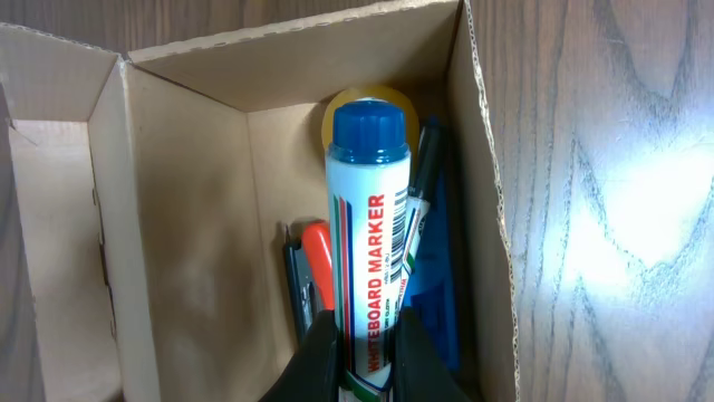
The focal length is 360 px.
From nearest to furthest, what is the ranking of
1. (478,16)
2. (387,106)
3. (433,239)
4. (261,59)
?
(387,106) → (261,59) → (433,239) → (478,16)

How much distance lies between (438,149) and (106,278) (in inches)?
9.15

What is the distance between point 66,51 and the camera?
14.1 cm

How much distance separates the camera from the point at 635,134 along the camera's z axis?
203 millimetres

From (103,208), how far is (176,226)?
0.288ft

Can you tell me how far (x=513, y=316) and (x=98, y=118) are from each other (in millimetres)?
232

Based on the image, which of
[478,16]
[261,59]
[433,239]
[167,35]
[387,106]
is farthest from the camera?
[167,35]

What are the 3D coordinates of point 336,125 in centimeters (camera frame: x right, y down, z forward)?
(-0.4, -1.3, 6.3)

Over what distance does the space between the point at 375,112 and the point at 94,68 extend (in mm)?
159

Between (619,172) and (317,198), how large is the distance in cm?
17.8

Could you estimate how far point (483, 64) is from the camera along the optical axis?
215 mm

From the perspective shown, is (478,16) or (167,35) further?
(167,35)

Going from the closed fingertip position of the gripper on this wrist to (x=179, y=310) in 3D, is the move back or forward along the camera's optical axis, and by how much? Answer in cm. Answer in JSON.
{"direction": "forward", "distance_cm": 6.5}

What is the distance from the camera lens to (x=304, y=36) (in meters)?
0.136

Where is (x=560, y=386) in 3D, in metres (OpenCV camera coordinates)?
(0.120, 0.111, 0.215)

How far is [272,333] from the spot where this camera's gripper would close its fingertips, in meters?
0.166

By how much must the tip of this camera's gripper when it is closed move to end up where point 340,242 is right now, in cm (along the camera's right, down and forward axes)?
(-0.3, -2.6, -2.6)

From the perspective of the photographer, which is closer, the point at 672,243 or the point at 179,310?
the point at 179,310

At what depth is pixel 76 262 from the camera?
0.777 ft

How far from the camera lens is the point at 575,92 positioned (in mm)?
207

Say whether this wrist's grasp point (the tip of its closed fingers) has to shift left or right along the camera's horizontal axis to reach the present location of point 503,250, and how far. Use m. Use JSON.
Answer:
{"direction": "right", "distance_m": 0.050}

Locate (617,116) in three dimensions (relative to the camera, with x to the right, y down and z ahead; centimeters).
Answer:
(14.7, -4.8, 20.4)

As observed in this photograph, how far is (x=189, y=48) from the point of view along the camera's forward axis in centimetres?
13.8

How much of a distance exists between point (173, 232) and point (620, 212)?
0.780ft

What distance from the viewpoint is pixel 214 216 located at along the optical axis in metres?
0.193

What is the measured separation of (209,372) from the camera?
177 mm

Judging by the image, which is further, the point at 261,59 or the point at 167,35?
the point at 167,35
